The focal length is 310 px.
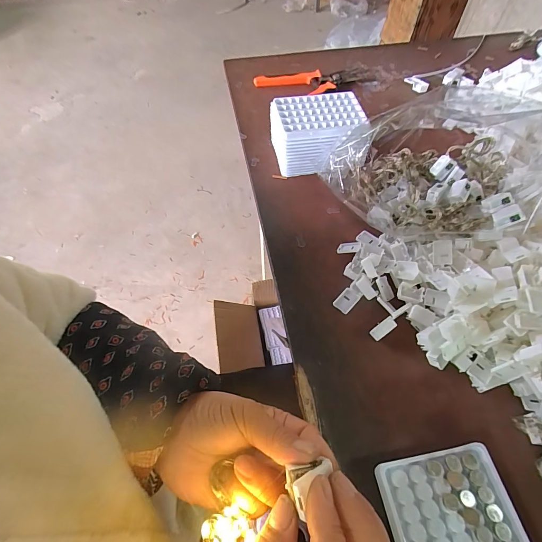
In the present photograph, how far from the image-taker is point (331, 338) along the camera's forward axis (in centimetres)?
33.8

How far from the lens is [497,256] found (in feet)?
1.103

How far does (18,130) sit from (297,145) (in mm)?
1933

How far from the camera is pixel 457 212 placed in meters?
0.365

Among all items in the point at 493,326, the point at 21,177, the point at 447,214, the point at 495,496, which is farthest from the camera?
the point at 21,177

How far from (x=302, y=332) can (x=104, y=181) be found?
150.3 cm

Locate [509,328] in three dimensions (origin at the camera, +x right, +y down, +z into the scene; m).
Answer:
(0.229, 0.055, 0.295)

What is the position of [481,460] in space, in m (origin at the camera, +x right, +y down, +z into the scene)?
(0.178, 0.159, 0.260)

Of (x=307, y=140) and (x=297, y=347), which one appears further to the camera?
(x=307, y=140)

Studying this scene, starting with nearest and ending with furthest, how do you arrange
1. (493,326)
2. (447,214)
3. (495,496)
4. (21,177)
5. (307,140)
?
(495,496) → (493,326) → (447,214) → (307,140) → (21,177)

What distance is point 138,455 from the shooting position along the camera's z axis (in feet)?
0.693

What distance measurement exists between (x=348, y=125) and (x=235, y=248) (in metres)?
0.914

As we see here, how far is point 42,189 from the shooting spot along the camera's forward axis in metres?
1.479

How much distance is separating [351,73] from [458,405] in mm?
603

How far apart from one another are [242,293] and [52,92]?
1809mm

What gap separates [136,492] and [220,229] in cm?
119.3

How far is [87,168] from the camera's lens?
1546 millimetres

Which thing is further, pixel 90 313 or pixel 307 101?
pixel 307 101

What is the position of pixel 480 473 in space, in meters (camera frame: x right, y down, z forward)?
(0.172, 0.166, 0.253)

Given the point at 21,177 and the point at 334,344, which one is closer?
the point at 334,344

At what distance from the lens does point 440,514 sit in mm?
243

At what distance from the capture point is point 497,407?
30.2 centimetres

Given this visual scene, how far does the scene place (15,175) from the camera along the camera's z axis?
1551mm
